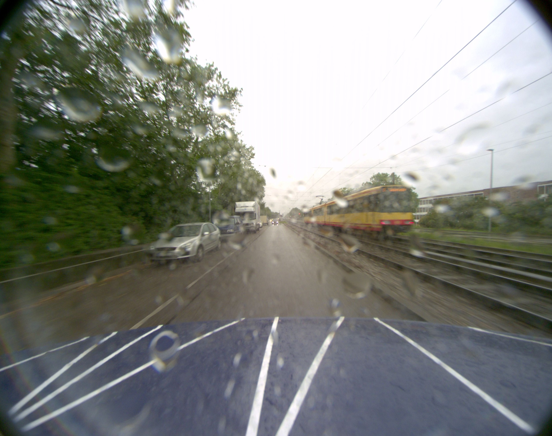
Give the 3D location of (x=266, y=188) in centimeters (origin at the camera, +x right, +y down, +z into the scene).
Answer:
(-393, -1118, 6862)

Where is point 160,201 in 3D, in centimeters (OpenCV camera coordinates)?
(-846, -132, 1412)

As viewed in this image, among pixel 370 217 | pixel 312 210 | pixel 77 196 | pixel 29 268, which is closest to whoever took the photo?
pixel 29 268

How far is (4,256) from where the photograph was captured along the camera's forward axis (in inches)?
241

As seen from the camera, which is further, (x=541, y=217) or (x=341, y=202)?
(x=541, y=217)

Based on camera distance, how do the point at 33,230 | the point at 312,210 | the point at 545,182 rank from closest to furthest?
the point at 33,230 < the point at 312,210 < the point at 545,182

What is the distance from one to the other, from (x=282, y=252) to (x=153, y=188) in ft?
33.7

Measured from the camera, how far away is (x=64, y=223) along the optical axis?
779 centimetres

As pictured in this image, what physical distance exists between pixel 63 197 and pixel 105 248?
113 inches

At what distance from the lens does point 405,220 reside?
35.2 feet

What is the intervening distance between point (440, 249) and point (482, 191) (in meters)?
105

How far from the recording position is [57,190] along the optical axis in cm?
762

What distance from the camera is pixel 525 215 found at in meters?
21.0

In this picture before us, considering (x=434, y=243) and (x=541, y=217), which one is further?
(x=541, y=217)

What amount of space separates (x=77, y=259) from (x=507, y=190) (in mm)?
114032

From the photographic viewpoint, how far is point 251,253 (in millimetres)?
9572

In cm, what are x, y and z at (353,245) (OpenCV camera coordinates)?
(459, 155, 1166)

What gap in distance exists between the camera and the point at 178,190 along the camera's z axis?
15.1 m

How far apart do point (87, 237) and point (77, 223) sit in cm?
69

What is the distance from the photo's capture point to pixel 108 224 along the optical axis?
9.25m

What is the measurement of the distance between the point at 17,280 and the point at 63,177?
5.04 meters

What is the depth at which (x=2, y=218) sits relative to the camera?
20.1 ft

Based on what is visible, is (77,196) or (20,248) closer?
(20,248)
